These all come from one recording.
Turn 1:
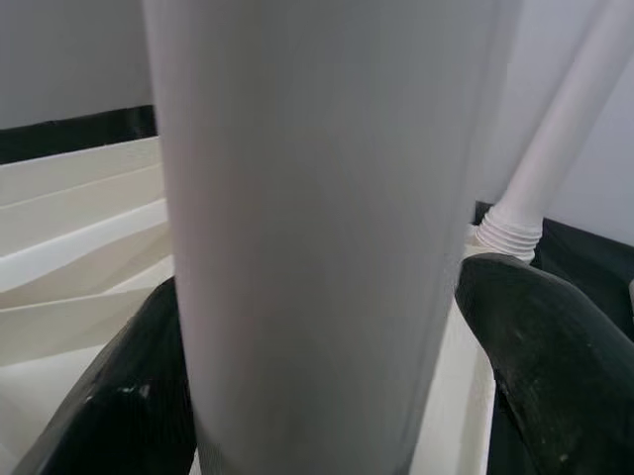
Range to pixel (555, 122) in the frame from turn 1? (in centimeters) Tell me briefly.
26.7 cm, roughly.

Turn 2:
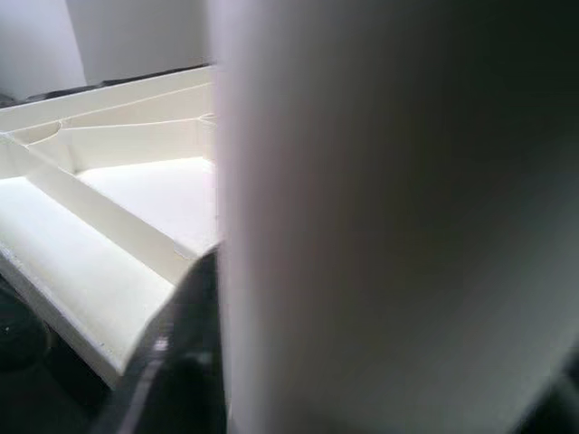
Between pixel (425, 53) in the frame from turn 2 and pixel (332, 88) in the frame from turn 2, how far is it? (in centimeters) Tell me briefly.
They're about 1.2 cm apart.

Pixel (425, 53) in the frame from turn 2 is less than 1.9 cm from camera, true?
No.

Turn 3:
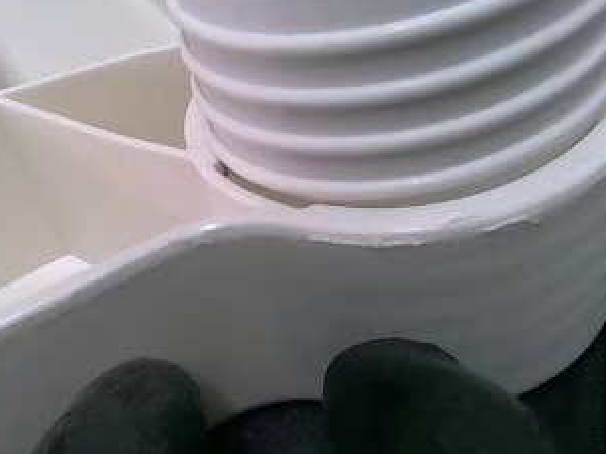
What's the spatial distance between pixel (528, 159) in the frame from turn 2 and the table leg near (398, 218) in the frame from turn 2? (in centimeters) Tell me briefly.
Around 1.9 cm.

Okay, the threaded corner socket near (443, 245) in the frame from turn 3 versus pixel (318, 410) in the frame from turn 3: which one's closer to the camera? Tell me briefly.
Looks like the threaded corner socket near (443, 245) in the frame from turn 3.

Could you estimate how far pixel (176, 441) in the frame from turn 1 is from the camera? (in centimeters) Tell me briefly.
It's 6.2 cm away.

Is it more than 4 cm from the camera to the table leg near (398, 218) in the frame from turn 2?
Yes.

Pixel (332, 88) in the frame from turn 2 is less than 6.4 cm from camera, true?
Yes.

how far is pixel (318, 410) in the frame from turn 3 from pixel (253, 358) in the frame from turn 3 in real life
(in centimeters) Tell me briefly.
Around 1.4 cm, point to point.

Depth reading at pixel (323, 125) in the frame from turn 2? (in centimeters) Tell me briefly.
Approximately 5.1 cm.

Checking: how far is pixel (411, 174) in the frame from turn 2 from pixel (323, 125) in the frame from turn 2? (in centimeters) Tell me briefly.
1.4 cm or so.

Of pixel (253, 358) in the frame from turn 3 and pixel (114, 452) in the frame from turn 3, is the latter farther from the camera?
No.

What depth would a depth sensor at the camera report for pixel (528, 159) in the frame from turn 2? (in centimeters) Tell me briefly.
It's roughly 5.1 cm from the lens.

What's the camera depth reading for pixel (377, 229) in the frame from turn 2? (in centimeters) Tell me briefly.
Roughly 5.6 cm from the viewpoint.

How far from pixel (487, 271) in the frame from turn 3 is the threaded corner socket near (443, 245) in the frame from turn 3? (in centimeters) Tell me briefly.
Roughly 0.6 cm.

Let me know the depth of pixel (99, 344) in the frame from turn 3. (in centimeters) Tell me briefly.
Roughly 8.3 cm.

